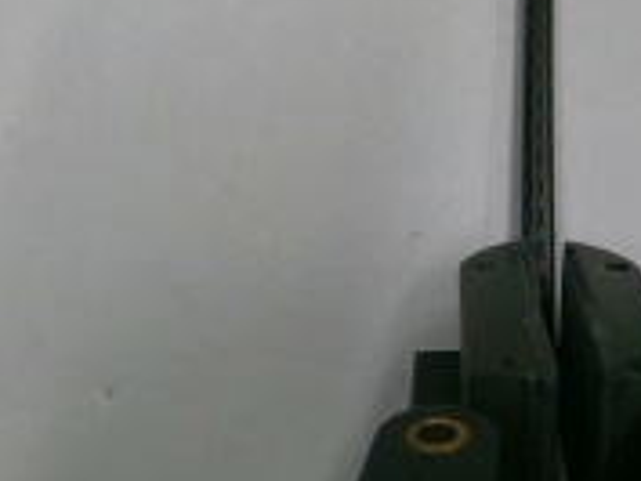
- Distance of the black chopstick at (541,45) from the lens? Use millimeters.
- It's roughly 129 millimeters from the lens.
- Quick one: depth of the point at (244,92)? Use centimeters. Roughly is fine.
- Roughly 14 centimeters from the viewpoint.
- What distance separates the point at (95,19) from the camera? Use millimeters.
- The point at (95,19) sits about 144 millimeters away.
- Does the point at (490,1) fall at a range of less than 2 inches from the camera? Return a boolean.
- false
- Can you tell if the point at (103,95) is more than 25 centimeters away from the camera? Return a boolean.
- false
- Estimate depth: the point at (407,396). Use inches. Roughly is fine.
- About 5 inches from the camera.
